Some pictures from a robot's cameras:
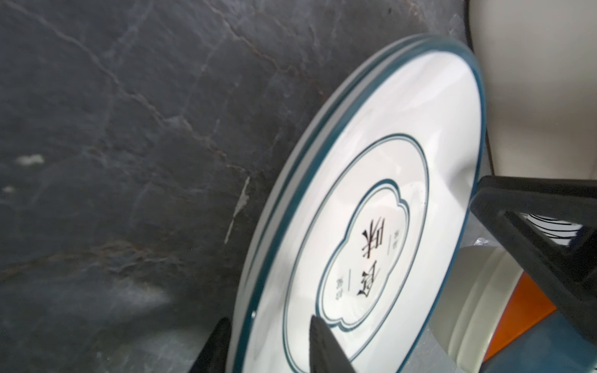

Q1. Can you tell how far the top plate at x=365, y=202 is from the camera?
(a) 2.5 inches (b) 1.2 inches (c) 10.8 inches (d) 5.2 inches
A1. d

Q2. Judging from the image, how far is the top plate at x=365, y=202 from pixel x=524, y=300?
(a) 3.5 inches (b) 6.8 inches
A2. b

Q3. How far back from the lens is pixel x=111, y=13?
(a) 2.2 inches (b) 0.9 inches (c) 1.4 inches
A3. a

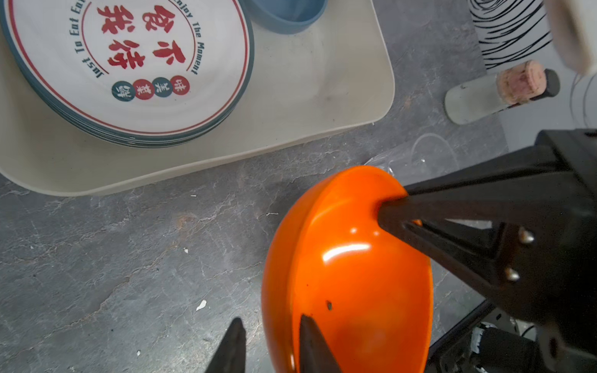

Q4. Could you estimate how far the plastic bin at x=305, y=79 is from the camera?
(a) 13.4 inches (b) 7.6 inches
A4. a

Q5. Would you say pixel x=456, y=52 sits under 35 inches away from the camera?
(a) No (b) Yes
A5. b

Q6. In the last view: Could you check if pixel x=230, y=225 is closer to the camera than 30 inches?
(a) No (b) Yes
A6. b

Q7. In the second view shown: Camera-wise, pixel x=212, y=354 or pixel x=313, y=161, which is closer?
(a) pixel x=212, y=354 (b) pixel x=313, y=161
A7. a

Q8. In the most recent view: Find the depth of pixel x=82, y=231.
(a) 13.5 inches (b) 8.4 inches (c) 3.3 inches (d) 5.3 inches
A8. b

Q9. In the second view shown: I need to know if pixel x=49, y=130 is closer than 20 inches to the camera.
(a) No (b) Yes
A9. b

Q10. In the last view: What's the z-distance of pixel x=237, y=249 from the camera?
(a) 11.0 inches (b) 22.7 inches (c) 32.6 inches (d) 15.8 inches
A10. a

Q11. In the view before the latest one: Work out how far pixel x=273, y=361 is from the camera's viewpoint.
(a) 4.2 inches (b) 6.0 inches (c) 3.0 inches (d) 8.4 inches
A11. a

